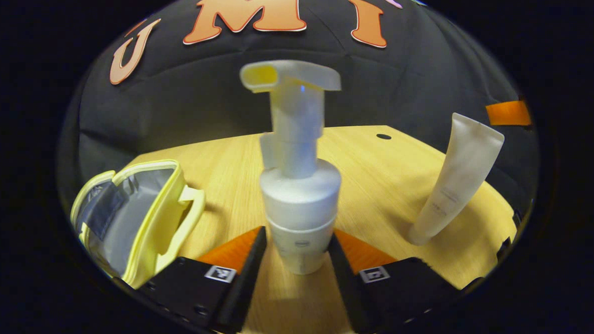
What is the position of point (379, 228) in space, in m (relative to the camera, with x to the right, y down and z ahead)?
(0.110, 0.093, 0.177)

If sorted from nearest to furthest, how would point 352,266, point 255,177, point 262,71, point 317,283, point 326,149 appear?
1. point 262,71
2. point 352,266
3. point 317,283
4. point 255,177
5. point 326,149

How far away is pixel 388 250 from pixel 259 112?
1.621ft

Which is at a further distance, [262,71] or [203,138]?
[203,138]

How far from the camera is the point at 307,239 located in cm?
9.0

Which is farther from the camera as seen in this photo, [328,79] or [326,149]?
[326,149]

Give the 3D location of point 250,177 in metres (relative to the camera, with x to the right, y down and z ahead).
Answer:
(-0.089, 0.024, 0.293)

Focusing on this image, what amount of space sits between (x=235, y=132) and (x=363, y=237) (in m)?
0.477

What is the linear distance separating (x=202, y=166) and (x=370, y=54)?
2.264 feet

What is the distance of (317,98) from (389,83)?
25.99 inches

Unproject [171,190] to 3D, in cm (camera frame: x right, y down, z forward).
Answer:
(-17.5, 3.8, 17.1)

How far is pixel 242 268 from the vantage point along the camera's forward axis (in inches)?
2.87

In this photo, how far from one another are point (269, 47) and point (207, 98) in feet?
0.816

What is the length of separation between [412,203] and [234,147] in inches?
18.08

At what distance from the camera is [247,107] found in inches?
17.14

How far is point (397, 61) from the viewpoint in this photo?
16.50 inches

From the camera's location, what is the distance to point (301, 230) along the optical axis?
8.4cm

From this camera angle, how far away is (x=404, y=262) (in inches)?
2.44

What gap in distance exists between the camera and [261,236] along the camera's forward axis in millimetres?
123

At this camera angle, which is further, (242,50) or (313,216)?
(242,50)

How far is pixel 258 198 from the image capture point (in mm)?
240

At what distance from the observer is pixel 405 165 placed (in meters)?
0.324

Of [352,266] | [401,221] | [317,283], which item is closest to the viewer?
[352,266]
